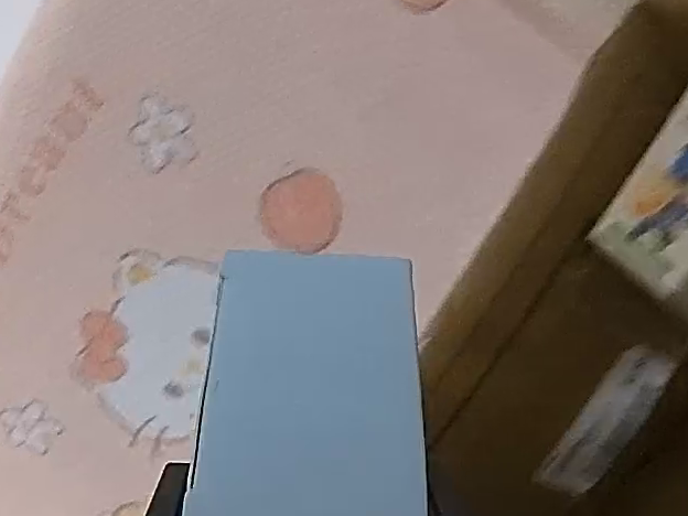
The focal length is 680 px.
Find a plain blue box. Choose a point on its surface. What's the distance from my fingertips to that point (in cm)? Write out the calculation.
Where the fingertips would meet: pixel (301, 485), depth ~ 12.9 cm
Plain blue box: pixel (310, 408), depth ~ 11.4 cm
Forward = object depth - fingertip depth = 11.4 - 12.9 = -1.5 cm
Right of the fingertips ~ 0.1 cm
Down from the fingertips ~ -1.8 cm
Straight-line distance = sqrt(forward**2 + right**2 + down**2) = sqrt((-1.5)**2 + 0.1**2 + (-1.8)**2) = 2.3 cm
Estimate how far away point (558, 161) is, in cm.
25.9
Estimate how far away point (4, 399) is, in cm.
63.1
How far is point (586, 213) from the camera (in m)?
0.263
